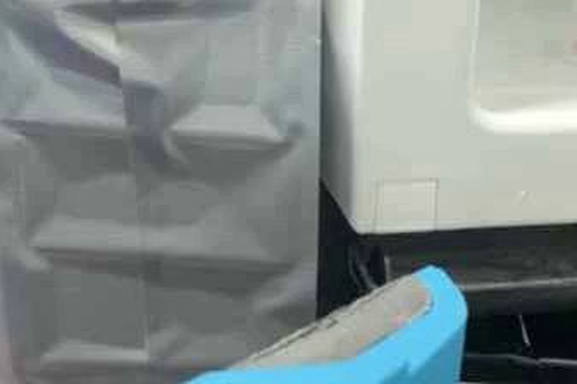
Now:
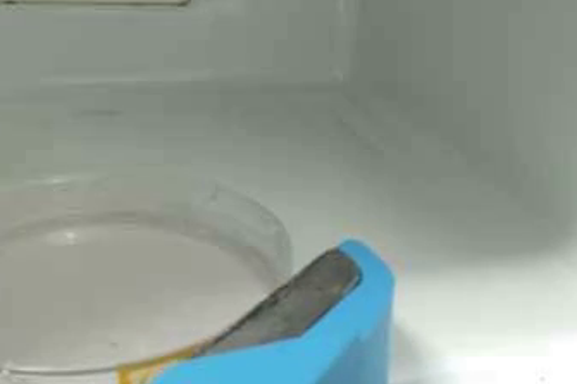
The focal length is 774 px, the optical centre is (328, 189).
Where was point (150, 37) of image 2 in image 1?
out of view
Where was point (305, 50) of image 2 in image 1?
out of view
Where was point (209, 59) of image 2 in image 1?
out of view
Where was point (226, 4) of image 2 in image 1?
out of view
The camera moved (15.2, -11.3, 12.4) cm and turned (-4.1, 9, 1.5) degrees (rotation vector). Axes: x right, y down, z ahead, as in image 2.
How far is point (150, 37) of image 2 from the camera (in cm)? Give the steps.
Match in image 1: out of view, so can't triangulate
Estimated depth ≈ 38.1 cm
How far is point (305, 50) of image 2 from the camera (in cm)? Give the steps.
Match in image 1: out of view, so can't triangulate
Estimated depth ≈ 39.8 cm
